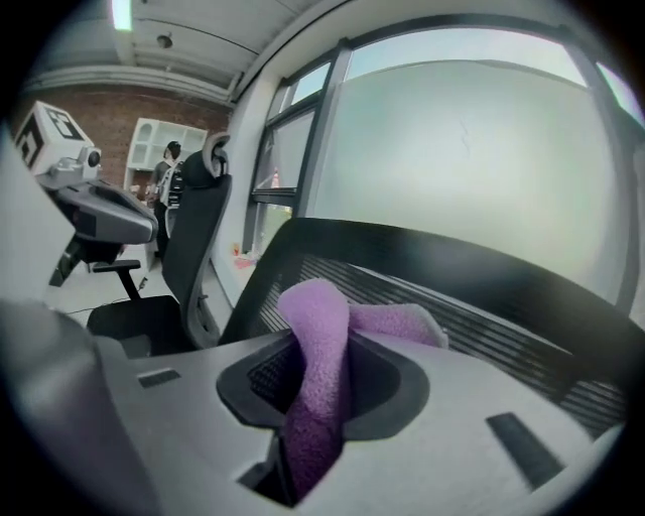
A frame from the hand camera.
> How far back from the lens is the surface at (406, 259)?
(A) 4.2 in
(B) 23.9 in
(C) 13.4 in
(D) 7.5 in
(A)
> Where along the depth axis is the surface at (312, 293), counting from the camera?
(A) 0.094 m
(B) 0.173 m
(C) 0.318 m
(A)
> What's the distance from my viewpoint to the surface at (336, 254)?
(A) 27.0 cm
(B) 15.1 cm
(B)
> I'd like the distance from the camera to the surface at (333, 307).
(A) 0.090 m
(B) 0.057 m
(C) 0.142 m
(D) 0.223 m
(A)
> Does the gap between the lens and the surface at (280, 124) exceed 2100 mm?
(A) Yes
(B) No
(B)
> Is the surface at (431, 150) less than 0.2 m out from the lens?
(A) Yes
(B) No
(B)
